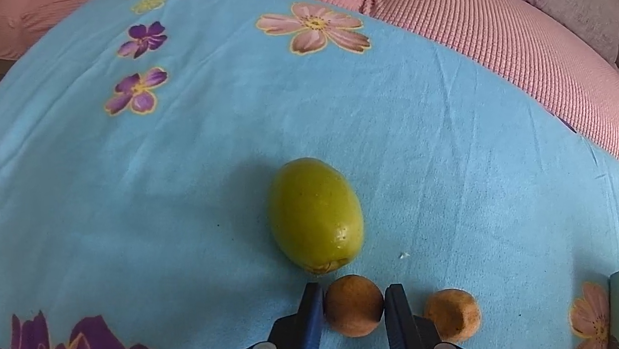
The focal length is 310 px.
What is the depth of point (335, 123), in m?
0.17
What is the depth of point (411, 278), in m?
0.14
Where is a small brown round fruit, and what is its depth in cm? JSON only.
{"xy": [354, 300], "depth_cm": 11.1}
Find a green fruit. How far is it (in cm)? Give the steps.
Pixel: (313, 205)
Edges: (288, 163), (340, 266)
Apparent span = √((340 − 288)² + (266 − 163)²) = 115 px
True span ≈ 4.7 cm
Depth = focal length × true span / apparent span = 310 × 4.7 / 115 = 12.7 cm
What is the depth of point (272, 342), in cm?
8.2
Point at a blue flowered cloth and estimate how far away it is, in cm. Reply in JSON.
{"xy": [110, 246], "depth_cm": 10.8}
